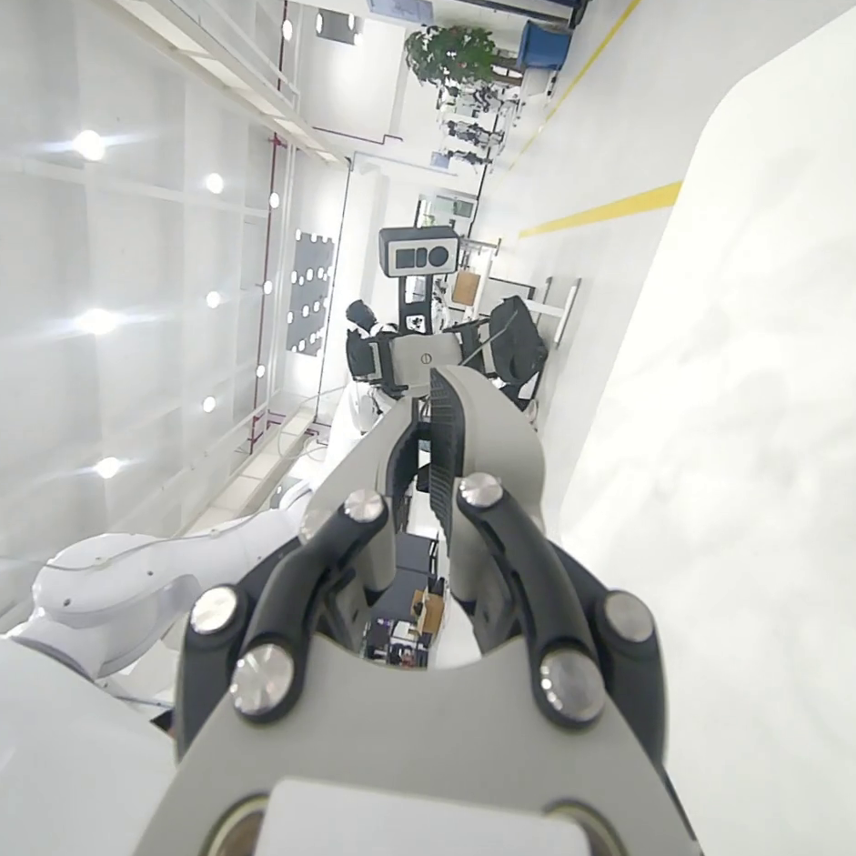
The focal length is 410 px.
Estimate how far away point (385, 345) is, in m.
0.315
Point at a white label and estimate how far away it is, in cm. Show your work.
Pixel: (332, 843)
Opposite edges: (258, 842), (587, 842)
Size in pixels = 587 - 258 = 329 px
True size ~ 3.8 cm
Depth = focal length * true size / size in pixels = 410 * 3.8 / 329 = 4.7 cm
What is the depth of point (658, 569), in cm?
37.3
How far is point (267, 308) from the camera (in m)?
6.993
